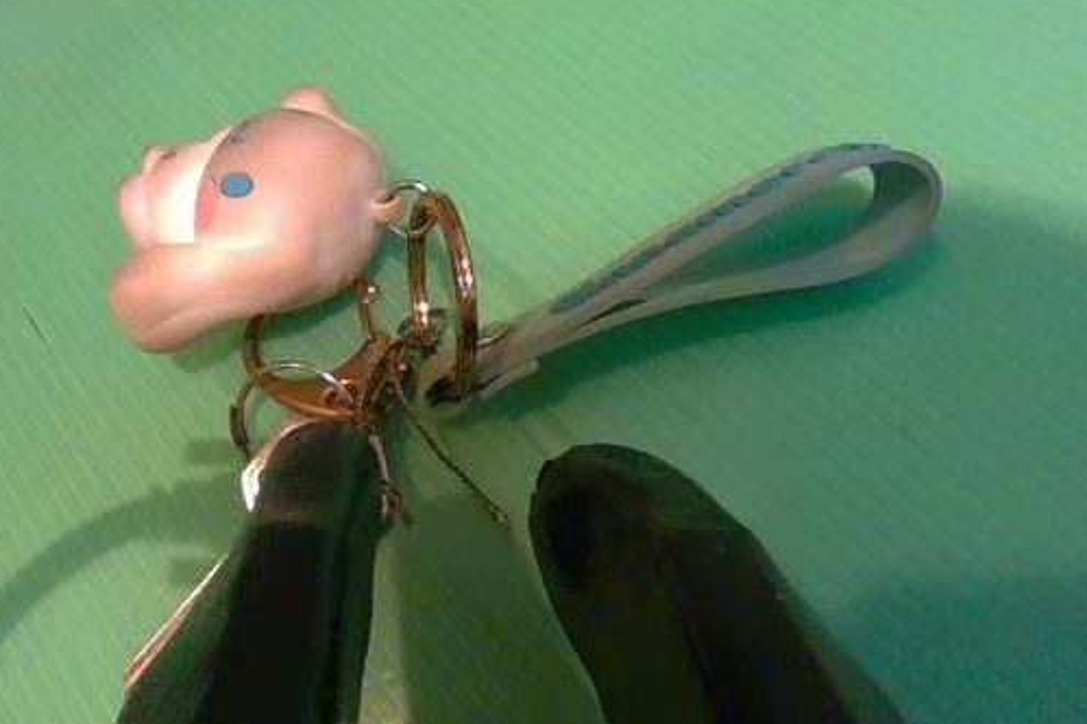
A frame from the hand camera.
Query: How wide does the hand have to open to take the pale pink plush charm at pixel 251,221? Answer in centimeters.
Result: 2.4 cm
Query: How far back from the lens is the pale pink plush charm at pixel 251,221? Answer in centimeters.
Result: 11.4 cm
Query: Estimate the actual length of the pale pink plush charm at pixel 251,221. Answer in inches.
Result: 1.5 in
